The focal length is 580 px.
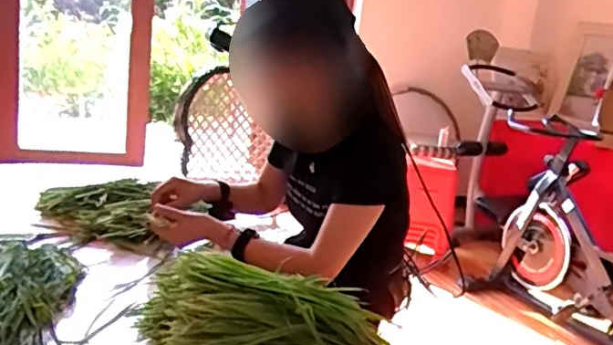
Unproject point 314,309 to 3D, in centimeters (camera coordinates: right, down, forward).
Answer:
(1.0, 17.9, 75.7)

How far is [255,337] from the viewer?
2.353 feet

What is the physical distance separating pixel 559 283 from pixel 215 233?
2062 mm

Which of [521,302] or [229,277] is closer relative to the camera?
[229,277]

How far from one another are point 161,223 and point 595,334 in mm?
2097

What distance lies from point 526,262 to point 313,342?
2.266 meters

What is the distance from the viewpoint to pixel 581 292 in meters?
2.500

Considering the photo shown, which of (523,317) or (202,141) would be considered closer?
(202,141)

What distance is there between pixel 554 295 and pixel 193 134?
174.6 centimetres

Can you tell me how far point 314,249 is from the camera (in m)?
1.021

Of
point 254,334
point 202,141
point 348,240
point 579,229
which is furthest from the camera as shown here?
point 579,229

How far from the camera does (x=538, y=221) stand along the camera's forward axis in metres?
2.653

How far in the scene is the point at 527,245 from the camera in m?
2.713

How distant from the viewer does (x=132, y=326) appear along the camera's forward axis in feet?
2.670

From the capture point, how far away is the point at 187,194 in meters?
1.175

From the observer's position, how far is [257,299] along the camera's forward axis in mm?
755

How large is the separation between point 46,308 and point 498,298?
2378 mm

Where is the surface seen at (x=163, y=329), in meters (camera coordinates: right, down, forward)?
(-0.177, 0.196, 0.730)

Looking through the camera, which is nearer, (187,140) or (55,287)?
(55,287)

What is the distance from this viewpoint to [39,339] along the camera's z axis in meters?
0.746

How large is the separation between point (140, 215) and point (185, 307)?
426mm

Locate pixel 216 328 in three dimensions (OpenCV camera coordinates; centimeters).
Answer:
(-10.9, 18.9, 71.1)

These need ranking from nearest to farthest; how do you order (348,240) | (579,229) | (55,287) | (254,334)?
(254,334) → (55,287) → (348,240) → (579,229)
